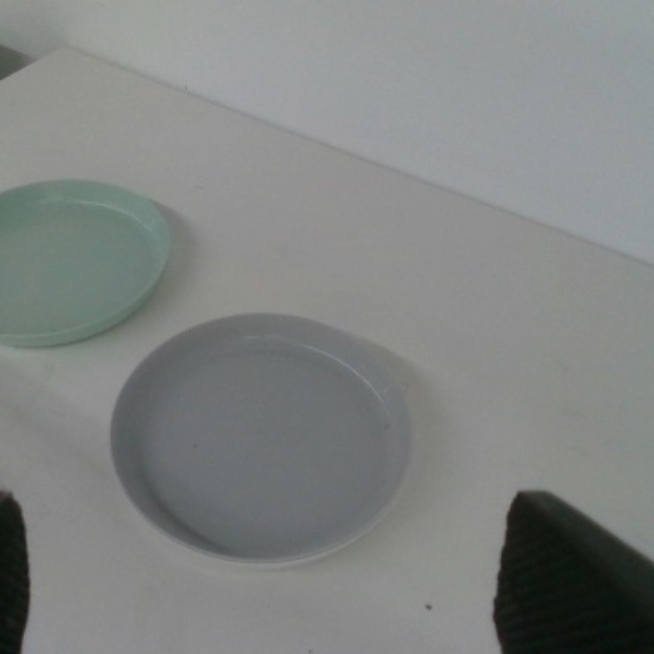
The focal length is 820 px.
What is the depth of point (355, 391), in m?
0.53
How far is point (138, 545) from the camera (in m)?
0.48
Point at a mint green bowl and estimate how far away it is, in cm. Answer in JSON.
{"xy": [49, 260], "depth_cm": 64.8}
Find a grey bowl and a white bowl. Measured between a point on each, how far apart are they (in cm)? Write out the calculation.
Grey bowl: pixel (260, 433), depth ≈ 52.0 cm
White bowl: pixel (260, 556), depth ≈ 46.3 cm
Gap in the image plane ≈ 6.2 cm
Depth gap = 52.0 - 46.3 = 5.7 cm
Straight-line distance = √(gap in the image plane² + depth gap²) = √(6.2² + 5.7²) = 8.4 cm
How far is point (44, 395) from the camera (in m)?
0.56
